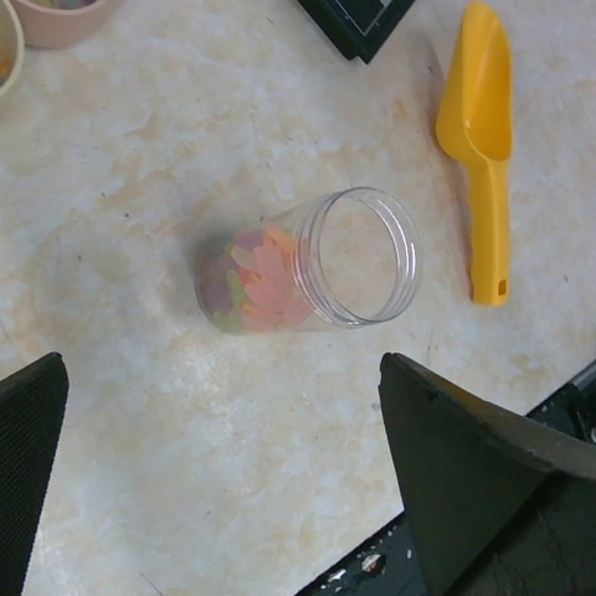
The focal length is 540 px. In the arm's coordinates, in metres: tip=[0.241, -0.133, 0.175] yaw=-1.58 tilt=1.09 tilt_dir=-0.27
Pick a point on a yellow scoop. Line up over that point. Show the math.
Yellow scoop: at (476, 102)
Spot straight below the gripper: (90, 374)
Error right in the image ≈ 0.277 m
Error up in the image ≈ 0.210 m
Image right, in the arm's axes = (cos(yaw), sin(yaw)) = (cos(-1.58), sin(-1.58)) = (-0.009, -1.000)
Image up, in the arm's axes = (-sin(yaw), cos(yaw)) = (1.000, -0.009)
Move = error right × image right + error up × image up = 0.277 × (-0.009, -1.000) + 0.210 × (1.000, -0.009) = (0.208, -0.279) m
New position = tip + move = (0.241, -0.133) + (0.208, -0.279) = (0.449, -0.412) m
Distance to move = √(0.208² + (-0.279)²) = 0.348 m
Already lined up (within 0.02 m)? 0.348 ≥ 0.02, so no
